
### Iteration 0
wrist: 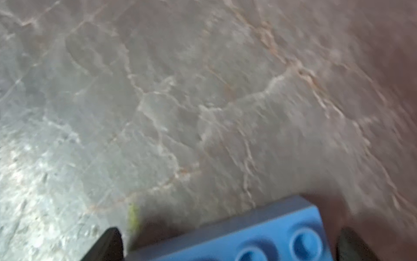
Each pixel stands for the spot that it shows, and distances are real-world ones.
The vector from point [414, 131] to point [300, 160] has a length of 47 mm.
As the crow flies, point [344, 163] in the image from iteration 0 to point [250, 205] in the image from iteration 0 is 39 mm.

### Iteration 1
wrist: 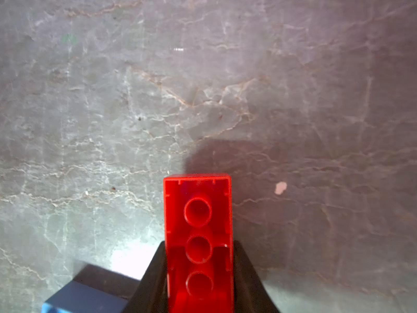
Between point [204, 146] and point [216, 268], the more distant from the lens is point [204, 146].
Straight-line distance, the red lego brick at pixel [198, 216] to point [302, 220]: 59 mm.

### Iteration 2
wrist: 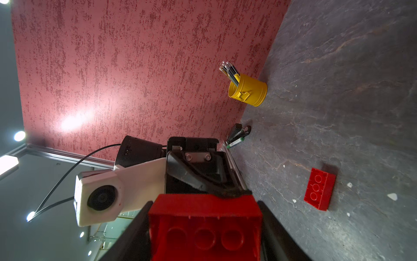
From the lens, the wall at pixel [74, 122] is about 688 mm away.
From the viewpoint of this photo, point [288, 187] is 355 mm away.
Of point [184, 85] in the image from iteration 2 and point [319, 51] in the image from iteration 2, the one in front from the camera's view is point [319, 51] in the image from iteration 2.

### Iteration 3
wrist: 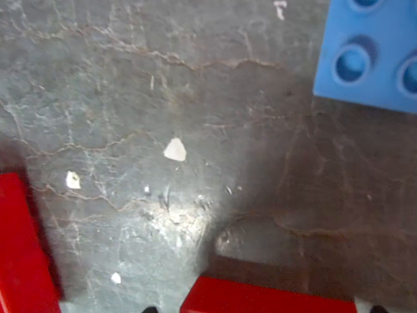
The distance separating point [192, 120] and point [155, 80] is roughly 19 mm.
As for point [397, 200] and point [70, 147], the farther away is point [70, 147].
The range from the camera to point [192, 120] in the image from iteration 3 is 105 mm.
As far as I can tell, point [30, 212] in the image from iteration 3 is 140 mm from the camera.

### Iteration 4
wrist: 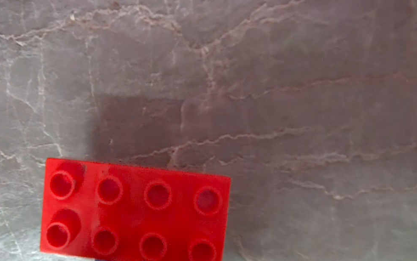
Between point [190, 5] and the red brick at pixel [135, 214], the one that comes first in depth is the red brick at pixel [135, 214].
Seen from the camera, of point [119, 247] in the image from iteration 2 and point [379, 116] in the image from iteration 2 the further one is point [379, 116] in the image from iteration 2.

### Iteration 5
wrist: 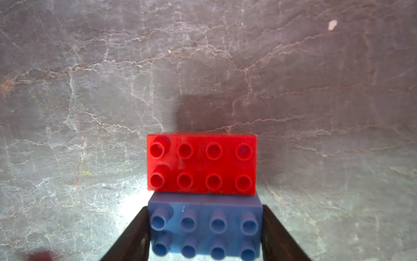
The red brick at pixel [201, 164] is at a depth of 89 mm.
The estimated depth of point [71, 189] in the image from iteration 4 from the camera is 85 mm.
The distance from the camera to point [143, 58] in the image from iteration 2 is 611 mm.
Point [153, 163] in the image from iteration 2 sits 166 mm from the camera.
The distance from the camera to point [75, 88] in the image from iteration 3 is 120 mm.
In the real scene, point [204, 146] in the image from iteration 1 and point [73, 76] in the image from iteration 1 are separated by 103 mm, point to point.
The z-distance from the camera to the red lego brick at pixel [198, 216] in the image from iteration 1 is 80 mm.
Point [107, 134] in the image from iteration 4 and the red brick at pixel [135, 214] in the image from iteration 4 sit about 50 mm from each other.
